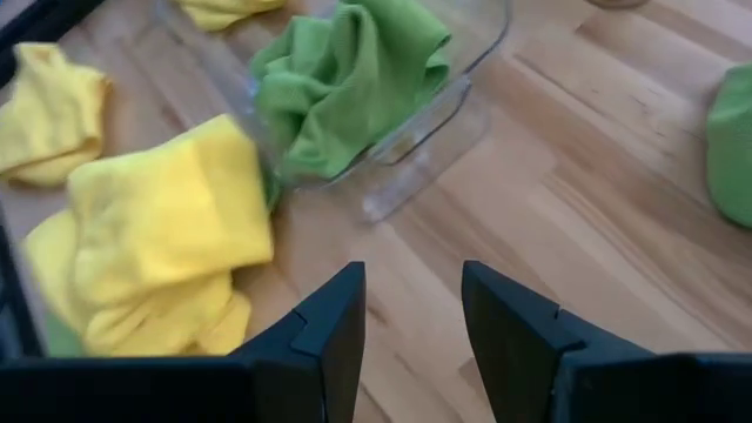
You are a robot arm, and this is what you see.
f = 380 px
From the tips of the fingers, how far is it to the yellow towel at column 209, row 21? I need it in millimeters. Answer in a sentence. The Euclidean distance from the gripper fingertips to the yellow towel at column 209, row 21 is 444 millimetres.
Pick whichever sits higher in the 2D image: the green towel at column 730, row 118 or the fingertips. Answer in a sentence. The green towel at column 730, row 118 is higher in the 2D image.
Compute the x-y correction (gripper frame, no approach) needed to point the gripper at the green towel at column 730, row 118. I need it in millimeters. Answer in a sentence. You point straight at the green towel at column 730, row 118 after moving 205 millimetres to the right and 28 millimetres up.
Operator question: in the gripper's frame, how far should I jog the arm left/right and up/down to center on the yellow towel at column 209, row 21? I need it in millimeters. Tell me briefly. You'd move 206 millimetres to the left and 107 millimetres up.
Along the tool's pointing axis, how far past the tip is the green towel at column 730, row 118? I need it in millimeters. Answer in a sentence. The approach-axis offset between the TCP and the green towel at column 730, row 118 is 145 millimetres.
